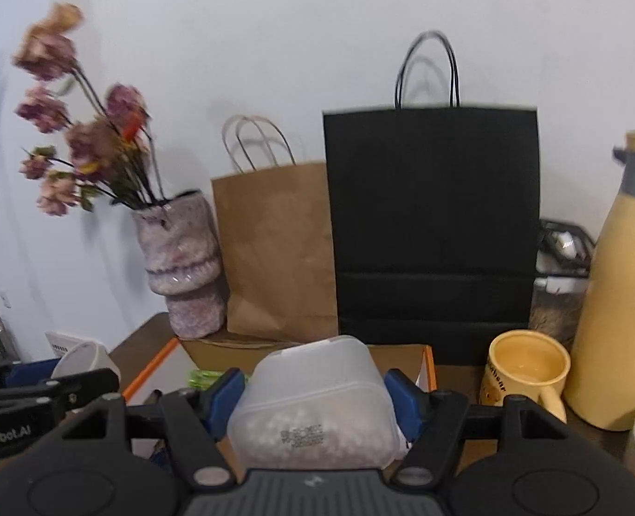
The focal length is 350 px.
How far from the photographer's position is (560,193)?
411mm

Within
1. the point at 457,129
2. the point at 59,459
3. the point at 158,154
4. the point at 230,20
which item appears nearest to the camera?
the point at 59,459

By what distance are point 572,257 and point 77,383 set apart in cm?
49.5

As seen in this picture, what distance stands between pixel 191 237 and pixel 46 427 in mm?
440

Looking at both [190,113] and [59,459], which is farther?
[190,113]

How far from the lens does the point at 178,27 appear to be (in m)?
0.480

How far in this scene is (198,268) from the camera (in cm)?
53.1

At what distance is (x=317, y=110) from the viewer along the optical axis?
47.9 centimetres

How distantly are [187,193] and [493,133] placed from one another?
0.463 metres

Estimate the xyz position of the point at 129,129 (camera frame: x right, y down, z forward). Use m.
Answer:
(-0.205, -0.147, 0.324)

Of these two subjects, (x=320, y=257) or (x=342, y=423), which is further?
(x=320, y=257)

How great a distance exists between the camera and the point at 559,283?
1.138ft

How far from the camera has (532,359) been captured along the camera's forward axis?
1.070 feet

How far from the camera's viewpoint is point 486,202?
35.0 cm

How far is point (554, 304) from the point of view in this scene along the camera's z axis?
0.360 metres

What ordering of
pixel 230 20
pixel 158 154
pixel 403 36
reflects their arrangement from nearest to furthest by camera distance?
pixel 403 36 → pixel 230 20 → pixel 158 154

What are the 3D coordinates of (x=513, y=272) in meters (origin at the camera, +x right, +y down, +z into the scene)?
(0.231, 0.012, 0.361)

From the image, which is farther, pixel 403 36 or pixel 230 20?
pixel 230 20

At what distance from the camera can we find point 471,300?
39.0 centimetres

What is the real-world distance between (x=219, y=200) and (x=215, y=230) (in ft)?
0.214

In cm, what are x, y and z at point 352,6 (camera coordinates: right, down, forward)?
(5.0, -37.0, 40.4)

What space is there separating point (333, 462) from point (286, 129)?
490mm

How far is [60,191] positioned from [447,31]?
0.611m
